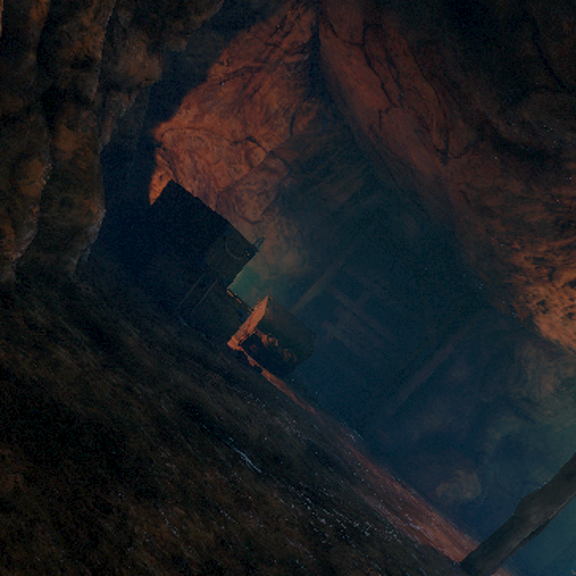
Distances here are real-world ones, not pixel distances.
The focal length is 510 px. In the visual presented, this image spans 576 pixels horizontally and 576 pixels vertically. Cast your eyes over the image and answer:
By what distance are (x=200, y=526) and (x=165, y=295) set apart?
6.48 m

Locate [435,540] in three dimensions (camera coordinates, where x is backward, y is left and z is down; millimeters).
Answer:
(-7977, -2324, 4038)

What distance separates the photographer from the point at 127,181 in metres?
9.92

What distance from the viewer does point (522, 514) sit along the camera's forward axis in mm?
7588

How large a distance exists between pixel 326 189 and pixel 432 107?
5981 millimetres

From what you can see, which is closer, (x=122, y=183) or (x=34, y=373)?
(x=34, y=373)

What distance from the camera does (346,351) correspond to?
49.9 feet

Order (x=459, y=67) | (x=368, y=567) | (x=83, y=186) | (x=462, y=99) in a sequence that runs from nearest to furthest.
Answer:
(x=368, y=567), (x=83, y=186), (x=459, y=67), (x=462, y=99)

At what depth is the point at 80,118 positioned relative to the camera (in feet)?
14.9

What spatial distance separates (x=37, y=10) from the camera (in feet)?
12.4

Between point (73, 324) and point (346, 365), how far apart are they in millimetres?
10413

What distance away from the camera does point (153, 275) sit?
28.6 feet

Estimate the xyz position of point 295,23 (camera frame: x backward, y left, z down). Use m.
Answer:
(-9.08, -0.02, -4.12)

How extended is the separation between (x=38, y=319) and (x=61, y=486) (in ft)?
5.85

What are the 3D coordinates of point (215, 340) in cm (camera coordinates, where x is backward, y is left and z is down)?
(-862, 128, 93)

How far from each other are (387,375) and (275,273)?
4127mm

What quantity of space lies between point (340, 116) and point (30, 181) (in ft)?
31.3

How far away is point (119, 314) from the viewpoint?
5.70 meters

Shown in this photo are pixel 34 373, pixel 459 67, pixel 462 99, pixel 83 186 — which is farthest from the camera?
pixel 462 99

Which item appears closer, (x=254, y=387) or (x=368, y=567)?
(x=368, y=567)

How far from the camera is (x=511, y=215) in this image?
861 centimetres

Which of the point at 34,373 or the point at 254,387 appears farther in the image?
the point at 254,387

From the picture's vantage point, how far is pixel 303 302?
1402 centimetres
